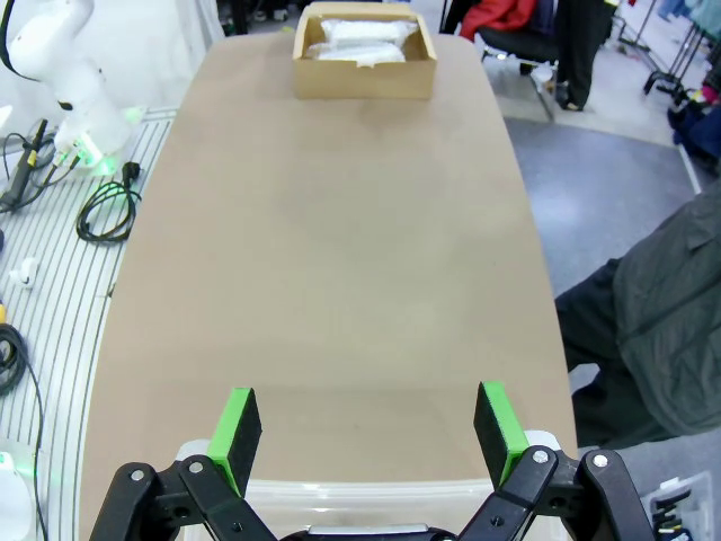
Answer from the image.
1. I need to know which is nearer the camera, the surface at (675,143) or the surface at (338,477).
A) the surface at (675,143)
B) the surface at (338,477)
B
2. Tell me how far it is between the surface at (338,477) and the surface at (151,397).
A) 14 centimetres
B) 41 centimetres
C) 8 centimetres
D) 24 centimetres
D
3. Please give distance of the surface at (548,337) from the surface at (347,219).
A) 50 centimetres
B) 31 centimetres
B
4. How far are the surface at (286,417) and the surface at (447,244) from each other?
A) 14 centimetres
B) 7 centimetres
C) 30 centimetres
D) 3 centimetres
C
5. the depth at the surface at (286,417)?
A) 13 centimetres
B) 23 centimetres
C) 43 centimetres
C
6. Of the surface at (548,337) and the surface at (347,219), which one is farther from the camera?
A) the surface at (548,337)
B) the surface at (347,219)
B
